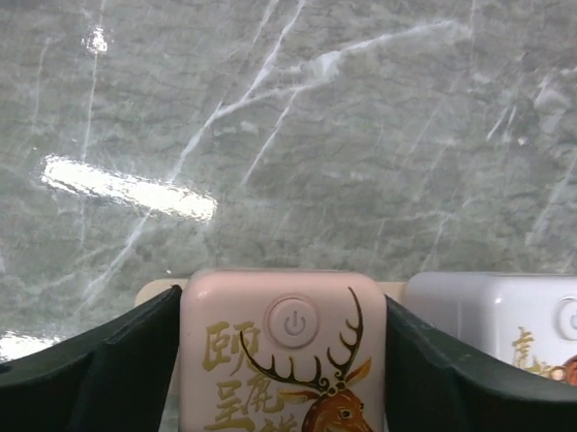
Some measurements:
To line the gripper up with the white tiger-printed cube at pixel <521, 321>, it needs to move 7.6 cm to the right.
The scene depth at the pink deer-printed cube at pixel <274, 414> is 11.0 cm.
